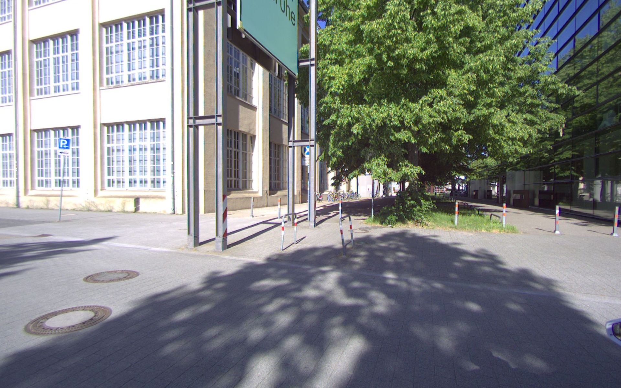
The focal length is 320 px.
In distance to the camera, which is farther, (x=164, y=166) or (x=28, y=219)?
(x=164, y=166)

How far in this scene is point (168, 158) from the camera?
15511 mm

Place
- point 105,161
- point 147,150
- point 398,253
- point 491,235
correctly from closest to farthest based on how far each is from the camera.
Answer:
1. point 398,253
2. point 491,235
3. point 147,150
4. point 105,161

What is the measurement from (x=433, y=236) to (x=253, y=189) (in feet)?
45.5

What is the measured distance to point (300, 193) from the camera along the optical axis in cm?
2963

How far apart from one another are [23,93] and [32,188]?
18.4 ft

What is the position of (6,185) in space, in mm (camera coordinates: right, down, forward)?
(-20673, -693, 21528)

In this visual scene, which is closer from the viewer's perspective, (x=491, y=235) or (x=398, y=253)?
(x=398, y=253)

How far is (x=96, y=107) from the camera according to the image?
17512 mm

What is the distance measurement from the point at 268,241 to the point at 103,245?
3981 mm

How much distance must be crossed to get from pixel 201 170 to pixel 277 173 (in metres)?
10.1

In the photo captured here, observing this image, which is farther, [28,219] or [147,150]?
[147,150]

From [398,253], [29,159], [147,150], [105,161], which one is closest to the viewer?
[398,253]

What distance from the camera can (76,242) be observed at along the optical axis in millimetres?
8050

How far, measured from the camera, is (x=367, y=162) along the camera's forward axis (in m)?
10.6

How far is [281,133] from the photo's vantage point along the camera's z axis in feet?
83.7

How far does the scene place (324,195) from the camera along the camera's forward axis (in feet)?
120

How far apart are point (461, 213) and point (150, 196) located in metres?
15.2

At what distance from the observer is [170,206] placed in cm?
1543

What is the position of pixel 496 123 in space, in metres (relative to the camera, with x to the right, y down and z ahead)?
(6.56, -2.52, 11.39)

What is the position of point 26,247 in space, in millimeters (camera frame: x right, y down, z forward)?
(-6415, 1094, 7119)

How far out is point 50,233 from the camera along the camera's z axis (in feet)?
30.6

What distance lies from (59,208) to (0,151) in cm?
944
